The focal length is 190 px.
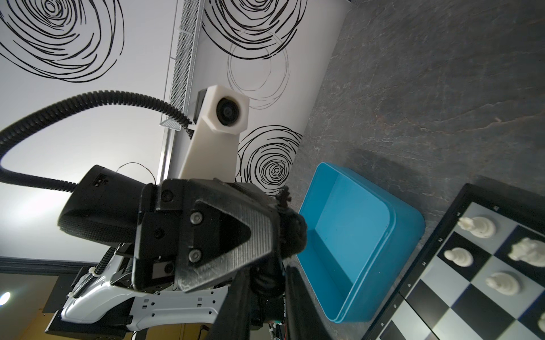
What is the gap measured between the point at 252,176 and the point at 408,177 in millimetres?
486

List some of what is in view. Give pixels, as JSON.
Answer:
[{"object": "hose", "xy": [118, 95]}]

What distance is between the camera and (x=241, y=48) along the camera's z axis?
1.787 ft

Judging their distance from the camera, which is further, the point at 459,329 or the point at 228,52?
the point at 228,52

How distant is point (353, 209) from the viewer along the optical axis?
34.6 centimetres

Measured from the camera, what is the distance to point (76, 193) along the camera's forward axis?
0.153 metres

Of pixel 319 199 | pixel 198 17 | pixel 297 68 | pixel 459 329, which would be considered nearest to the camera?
pixel 459 329

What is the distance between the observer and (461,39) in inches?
9.57

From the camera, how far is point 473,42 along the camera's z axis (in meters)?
0.230

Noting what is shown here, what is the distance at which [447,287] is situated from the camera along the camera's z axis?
0.634ft

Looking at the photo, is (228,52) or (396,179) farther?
(228,52)

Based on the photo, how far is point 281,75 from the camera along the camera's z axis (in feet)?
1.932

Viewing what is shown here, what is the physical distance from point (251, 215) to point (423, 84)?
1.076 feet

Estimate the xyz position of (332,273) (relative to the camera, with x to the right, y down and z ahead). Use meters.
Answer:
(0.124, 0.183, 0.356)

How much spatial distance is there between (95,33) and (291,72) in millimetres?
513

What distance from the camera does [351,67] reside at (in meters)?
0.439

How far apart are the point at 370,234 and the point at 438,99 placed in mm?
202

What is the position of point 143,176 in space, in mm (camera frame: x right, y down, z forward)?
(-385, 21, 596)
